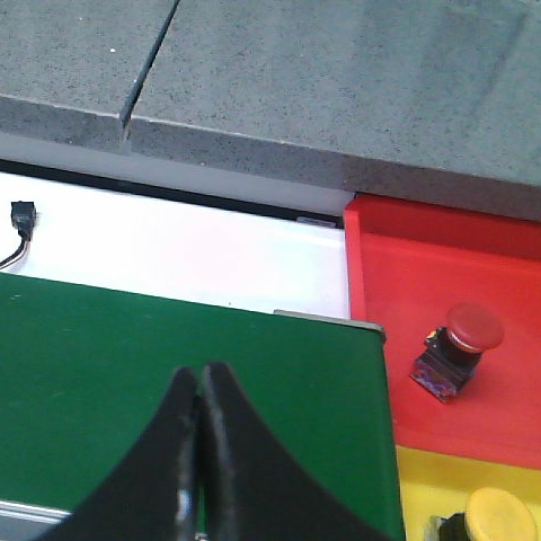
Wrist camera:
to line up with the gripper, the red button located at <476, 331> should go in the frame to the left.
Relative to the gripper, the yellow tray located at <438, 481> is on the right.
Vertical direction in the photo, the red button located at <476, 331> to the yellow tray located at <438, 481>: down.
